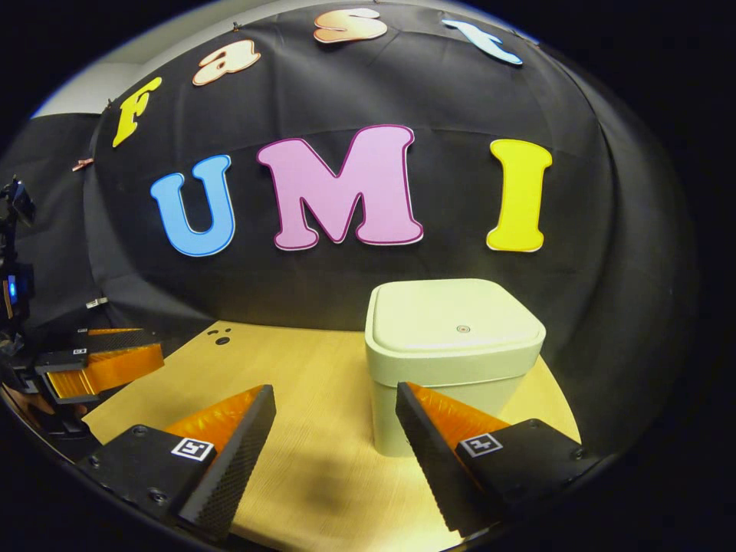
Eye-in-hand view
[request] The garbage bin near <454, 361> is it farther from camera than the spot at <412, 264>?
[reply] no
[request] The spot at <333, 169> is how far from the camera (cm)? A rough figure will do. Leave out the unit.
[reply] 48
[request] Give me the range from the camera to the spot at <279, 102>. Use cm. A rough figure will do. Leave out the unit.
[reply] 40
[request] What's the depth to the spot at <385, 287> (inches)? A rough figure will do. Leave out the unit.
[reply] 14
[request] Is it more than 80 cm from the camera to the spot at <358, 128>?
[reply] no
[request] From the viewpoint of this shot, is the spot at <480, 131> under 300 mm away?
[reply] no
